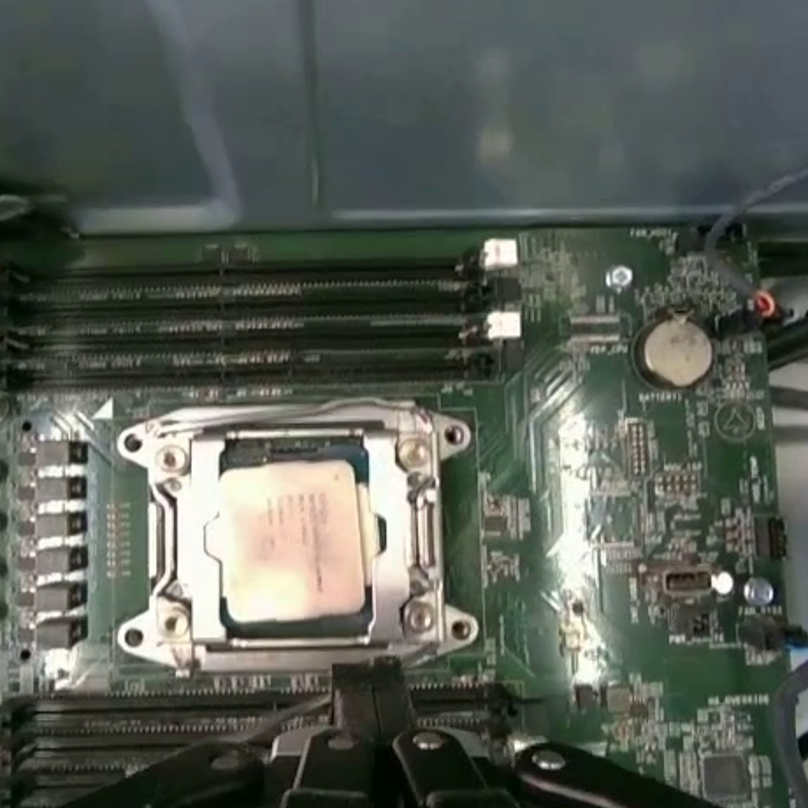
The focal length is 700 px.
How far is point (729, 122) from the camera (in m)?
0.154
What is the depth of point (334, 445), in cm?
20.1
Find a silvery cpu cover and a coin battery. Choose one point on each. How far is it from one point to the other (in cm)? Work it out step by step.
Silvery cpu cover: at (424, 520), depth ≈ 19.7 cm
Coin battery: at (675, 348), depth ≈ 20.2 cm
Gap across the image ≈ 8.9 cm
Depth gap = 20.2 - 19.7 = 0.5 cm
Total distance = √(gap across the image² + depth gap²) = √(8.9² + 0.5²) = 8.9 cm
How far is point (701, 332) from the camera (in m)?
0.203
